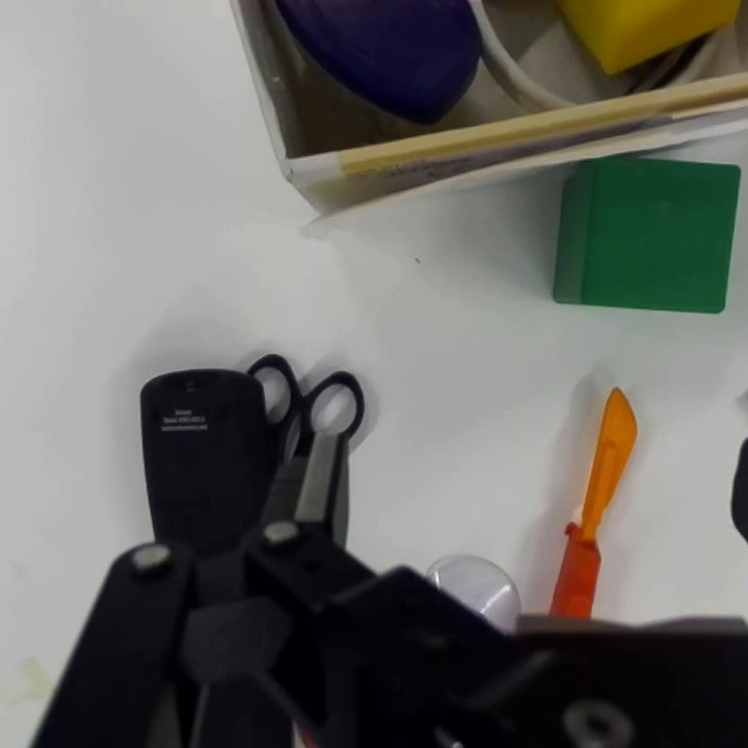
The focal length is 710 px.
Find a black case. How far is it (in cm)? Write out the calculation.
Position in the image: (203, 447)
Endpoints: (145, 467), (275, 457)
Apparent size = √((275 − 145)² + (467 − 457)²) = 130 px
Physical size ≈ 4.9 cm
Depth = focal length × physical size ÷ apparent size = 710 × 4.9 ÷ 130 = 26.8 cm
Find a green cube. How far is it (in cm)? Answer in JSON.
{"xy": [660, 237], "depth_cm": 23.7}
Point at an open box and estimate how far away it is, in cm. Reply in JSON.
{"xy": [471, 151], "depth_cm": 19.6}
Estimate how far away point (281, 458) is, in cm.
29.1
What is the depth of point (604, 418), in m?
0.284
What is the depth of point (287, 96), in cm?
22.3
